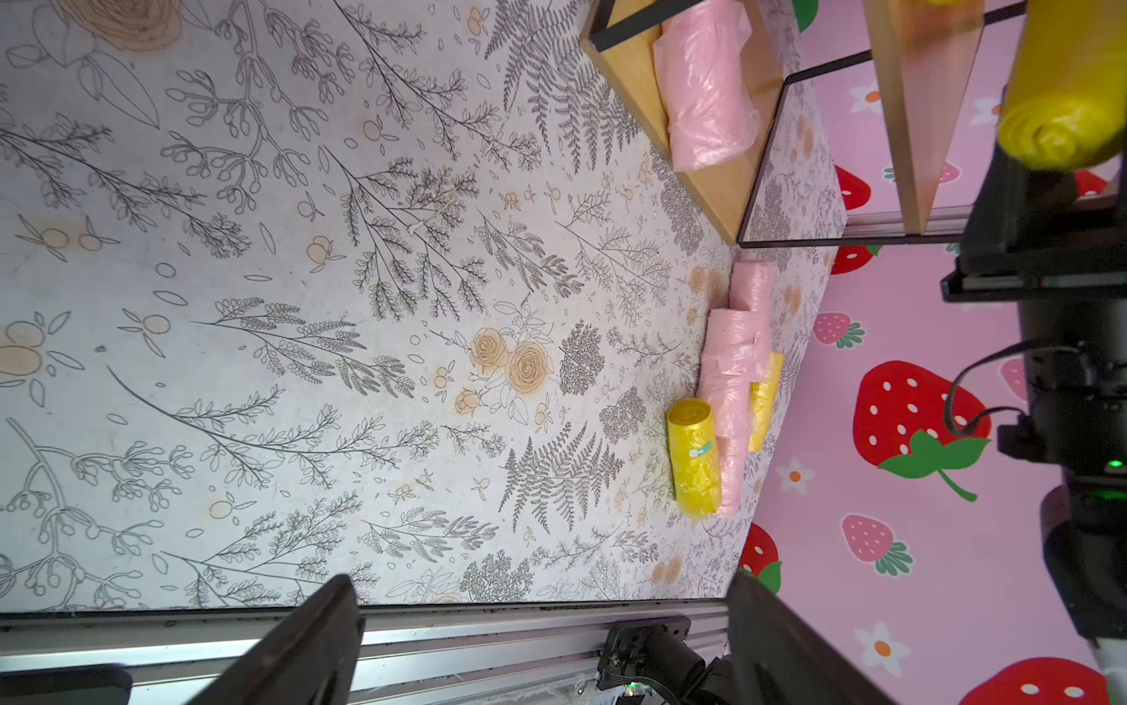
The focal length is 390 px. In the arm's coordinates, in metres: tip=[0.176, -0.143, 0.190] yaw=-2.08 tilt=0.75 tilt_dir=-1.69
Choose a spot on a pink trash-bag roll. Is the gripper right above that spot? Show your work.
Pink trash-bag roll: at (714, 116)
Going straight down, the gripper lands at: (346, 407)
Gap right in the image ≈ 0.274 m
Gap up in the image ≈ 0.187 m
Image right, in the arm's axes = (cos(yaw), sin(yaw)) = (cos(-2.08), sin(-2.08)) = (-0.487, -0.873)
Image up, in the arm's axes = (-sin(yaw), cos(yaw)) = (0.873, -0.487)
Move = gap right × image right + gap up × image up = 0.274 × (-0.487, -0.873) + 0.187 × (0.873, -0.487) = (0.030, -0.330) m
New position = tip + move = (0.176, -0.143) + (0.030, -0.330) = (0.206, -0.473) m
Length of the move = √(0.030² + (-0.330)²) = 0.331 m
Lined up (within 0.02 m)? 0.331 ≥ 0.02, so no
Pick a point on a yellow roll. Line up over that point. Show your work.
Yellow roll: at (694, 456)
Going straight down, the gripper lands at: (346, 407)
Gap right in the image ≈ 0.330 m
Gap up in the image ≈ -0.113 m
Image right, in the arm's axes = (cos(yaw), sin(yaw)) = (cos(-2.08), sin(-2.08)) = (-0.487, -0.873)
Image up, in the arm's axes = (-sin(yaw), cos(yaw)) = (0.873, -0.487)
Move = gap right × image right + gap up × image up = 0.330 × (-0.487, -0.873) + (-0.113) × (0.873, -0.487) = (-0.259, -0.233) m
New position = tip + move = (0.176, -0.143) + (-0.259, -0.233) = (-0.083, -0.376) m
Length of the move = √((-0.259)² + (-0.233)²) = 0.348 m
Lined up before moving (within 0.02 m)? 0.348 ≥ 0.02, so no
